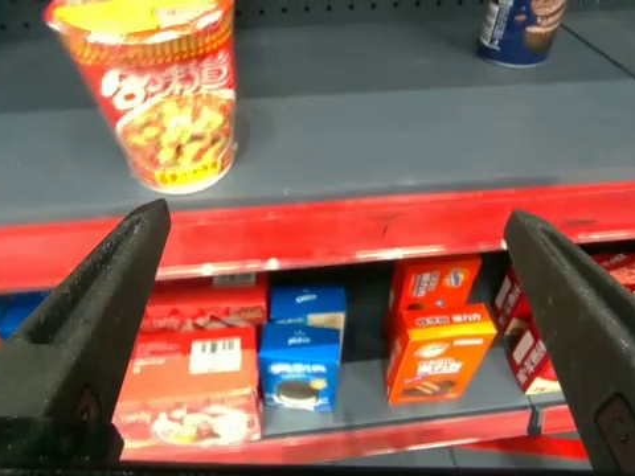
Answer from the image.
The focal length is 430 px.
1. How much farther from the camera is point (267, 250) than the red noodle cup at (166, 91) (mm)? Number only.
45
2. For this image, determine the depth of point (134, 138). [mm] Number only.
240
3. Point (45, 79) — depth (mm)? Number only.
368
4. What's nearer the camera in this picture, point (581, 154) or point (568, 299)?
point (568, 299)
5. Which is at less depth: point (557, 39) or point (138, 274)?
point (138, 274)
6. How far is point (267, 250) away from point (557, 39) (mm)? Number only.
384
